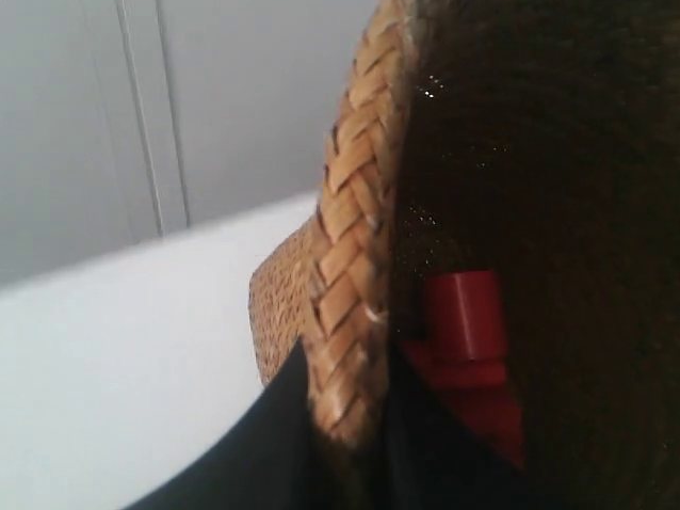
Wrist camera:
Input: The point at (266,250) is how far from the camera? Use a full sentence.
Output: As far as I can tell, the point at (266,250) is 712 millimetres from the camera.
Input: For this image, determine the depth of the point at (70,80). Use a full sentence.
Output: Along the camera's viewing axis, the point at (70,80) is 712 millimetres out.
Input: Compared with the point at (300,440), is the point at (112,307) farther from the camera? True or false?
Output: True
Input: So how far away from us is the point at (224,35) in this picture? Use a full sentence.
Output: From the viewpoint of this photo, the point at (224,35) is 783 millimetres away.
